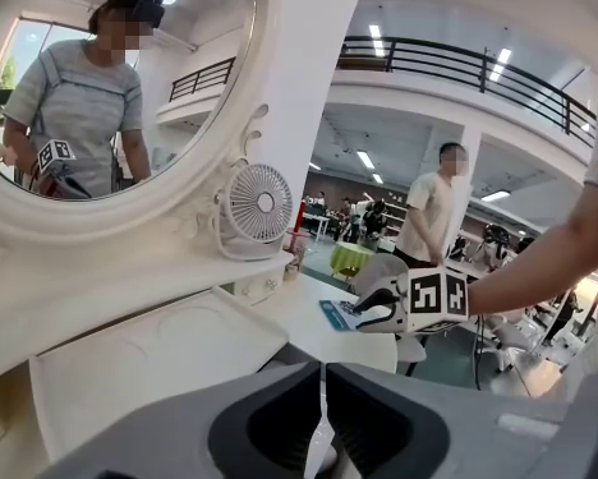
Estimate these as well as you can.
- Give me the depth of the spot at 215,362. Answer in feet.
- 0.5 feet from the camera.
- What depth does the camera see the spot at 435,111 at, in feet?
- Around 6.0 feet.
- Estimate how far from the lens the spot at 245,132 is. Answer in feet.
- I'd estimate 1.3 feet.
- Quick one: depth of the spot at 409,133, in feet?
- 9.2 feet or so.
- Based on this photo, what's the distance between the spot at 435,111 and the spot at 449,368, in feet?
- Somewhere around 9.5 feet.
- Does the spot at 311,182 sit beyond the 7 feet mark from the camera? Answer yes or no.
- Yes
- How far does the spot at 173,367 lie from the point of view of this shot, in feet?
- That's 0.5 feet.
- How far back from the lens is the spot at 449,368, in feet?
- I'd estimate 4.1 feet.
